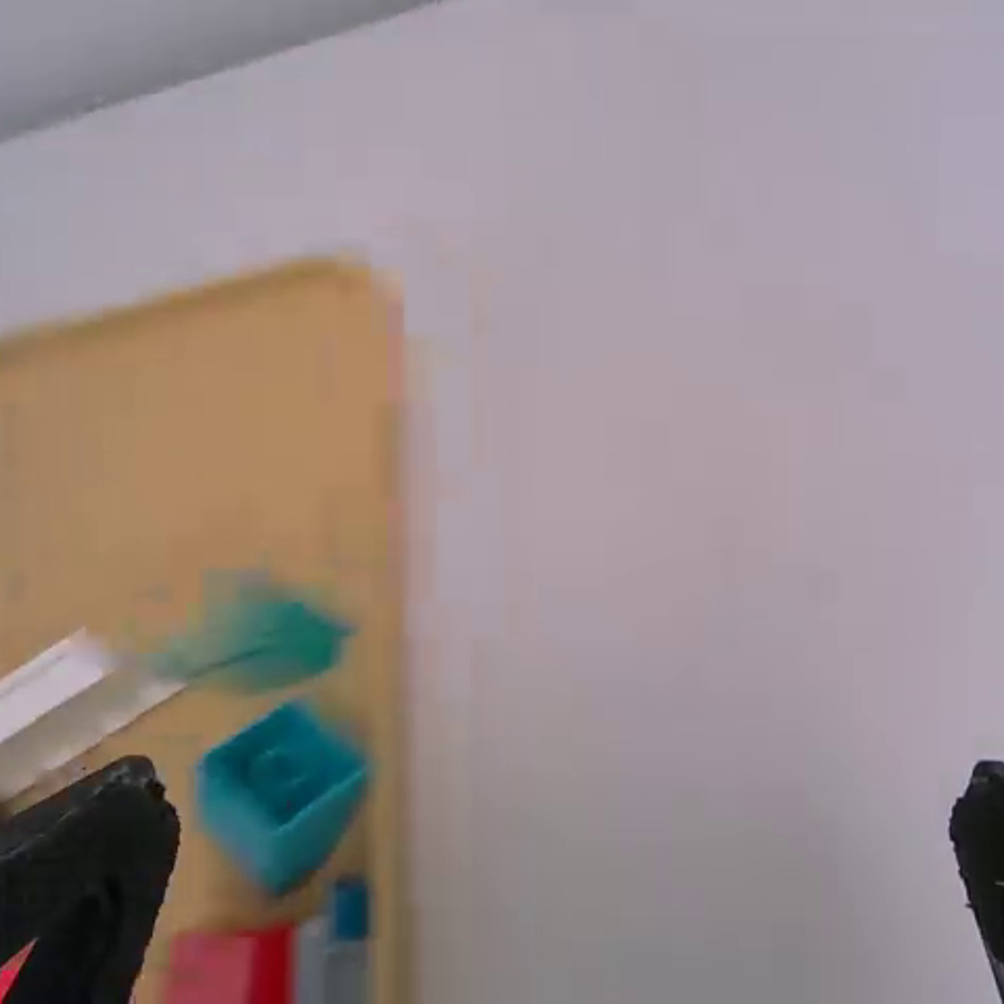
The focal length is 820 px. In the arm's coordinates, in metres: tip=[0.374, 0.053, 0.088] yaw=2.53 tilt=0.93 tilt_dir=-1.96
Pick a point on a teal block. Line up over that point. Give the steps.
Teal block: at (285, 795)
Spot straight below the gripper: (698, 849)
Offset right in the image ≈ -0.098 m
Offset up in the image ≈ 0.013 m
Image right, in the arm's axes = (cos(yaw), sin(yaw)) = (cos(2.53), sin(2.53)) = (-0.819, 0.574)
Image up, in the arm's axes = (-sin(yaw), cos(yaw)) = (-0.574, -0.819)
Move = offset right × image right + offset up × image up = -0.098 × (-0.819, 0.574) + 0.013 × (-0.574, -0.819) = (0.073, -0.067) m
Target = tip + move = (0.374, 0.053) + (0.073, -0.067) = (0.447, -0.014) m
Length of the move = √(0.073² + (-0.067)²) = 0.099 m
Lined up before the move (within 0.02 m)? 0.099 ≥ 0.02, so no
